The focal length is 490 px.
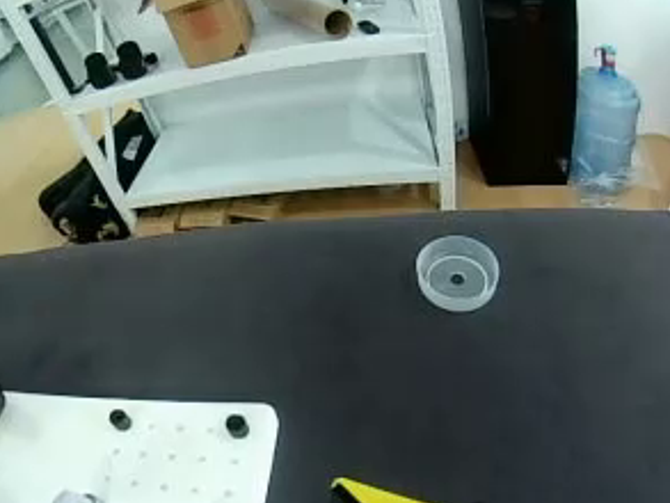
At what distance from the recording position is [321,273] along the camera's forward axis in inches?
14.54

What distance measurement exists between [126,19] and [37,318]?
158.8 cm

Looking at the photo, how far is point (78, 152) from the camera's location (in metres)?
2.34

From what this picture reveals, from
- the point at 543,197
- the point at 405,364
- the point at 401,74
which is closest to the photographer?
the point at 405,364

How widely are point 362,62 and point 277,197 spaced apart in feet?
2.09

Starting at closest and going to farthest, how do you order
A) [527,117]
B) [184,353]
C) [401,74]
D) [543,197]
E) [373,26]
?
[184,353] < [373,26] < [527,117] < [543,197] < [401,74]

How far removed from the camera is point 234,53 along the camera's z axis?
1.23 m

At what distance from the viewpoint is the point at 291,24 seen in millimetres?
1378

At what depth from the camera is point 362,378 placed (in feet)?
0.97

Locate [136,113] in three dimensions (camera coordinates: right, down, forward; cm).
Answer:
(-84.7, -64.7, 198.9)

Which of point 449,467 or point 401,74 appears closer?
point 449,467

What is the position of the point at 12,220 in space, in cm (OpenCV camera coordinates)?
(-151.9, -19.3, 195.4)

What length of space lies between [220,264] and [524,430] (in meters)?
0.27

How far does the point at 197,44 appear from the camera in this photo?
3.930 feet

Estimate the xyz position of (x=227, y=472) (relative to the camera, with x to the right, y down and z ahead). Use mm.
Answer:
(-56, 125, 250)

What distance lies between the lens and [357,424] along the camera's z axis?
27.4 cm

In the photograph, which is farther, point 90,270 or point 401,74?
point 401,74

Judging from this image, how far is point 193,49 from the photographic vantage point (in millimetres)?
1208

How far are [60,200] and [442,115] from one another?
1500 mm

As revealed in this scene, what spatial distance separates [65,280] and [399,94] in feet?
5.44

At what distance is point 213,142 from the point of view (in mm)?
1791

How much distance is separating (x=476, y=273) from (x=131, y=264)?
29.3 cm

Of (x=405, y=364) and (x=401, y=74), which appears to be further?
(x=401, y=74)
